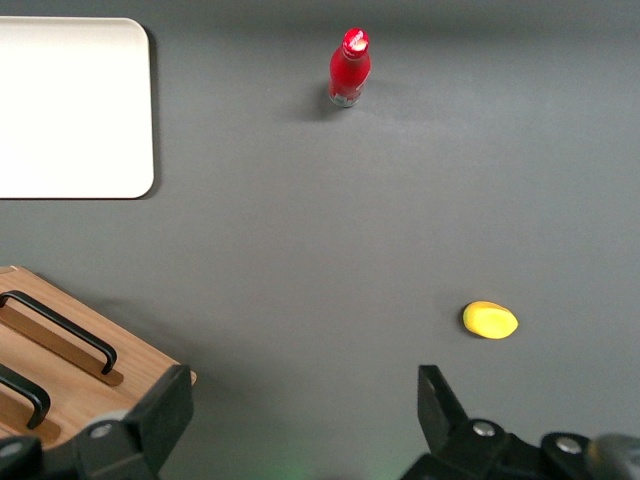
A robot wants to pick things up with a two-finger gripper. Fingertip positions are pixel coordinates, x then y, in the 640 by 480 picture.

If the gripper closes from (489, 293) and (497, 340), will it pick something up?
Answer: Yes

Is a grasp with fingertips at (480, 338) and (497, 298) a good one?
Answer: Yes

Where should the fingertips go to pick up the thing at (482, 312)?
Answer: [[484, 339], [487, 296]]

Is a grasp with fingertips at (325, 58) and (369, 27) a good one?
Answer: Yes

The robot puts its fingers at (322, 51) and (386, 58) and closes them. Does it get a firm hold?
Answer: Yes

